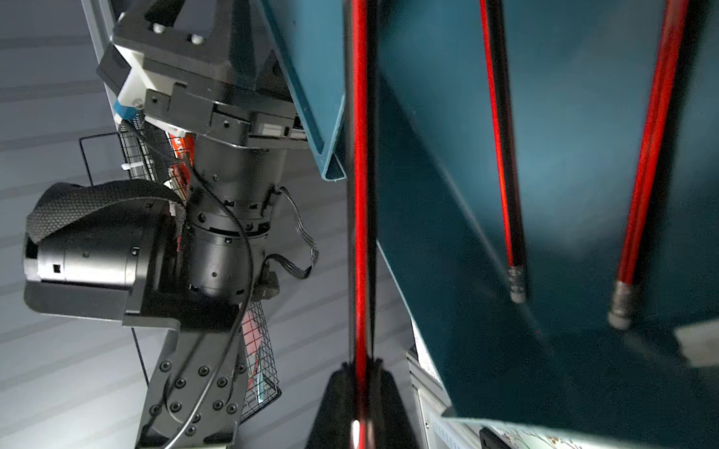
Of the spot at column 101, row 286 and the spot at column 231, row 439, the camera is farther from the spot at column 231, row 439.
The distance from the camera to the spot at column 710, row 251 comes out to 10.2 centimetres.
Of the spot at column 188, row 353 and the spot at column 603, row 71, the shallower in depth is the spot at column 603, row 71.
